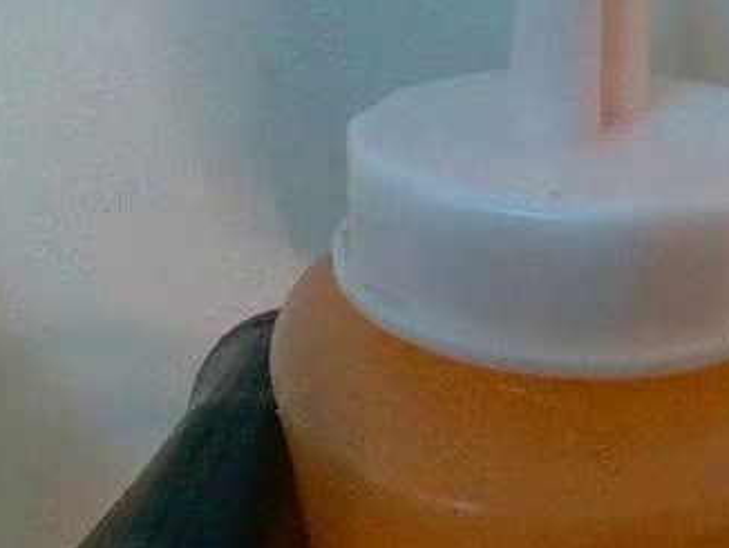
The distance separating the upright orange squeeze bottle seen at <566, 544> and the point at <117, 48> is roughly 0.079 m.
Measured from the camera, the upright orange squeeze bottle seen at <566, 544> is 0.057 m away.
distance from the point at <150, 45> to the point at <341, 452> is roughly 0.061 m
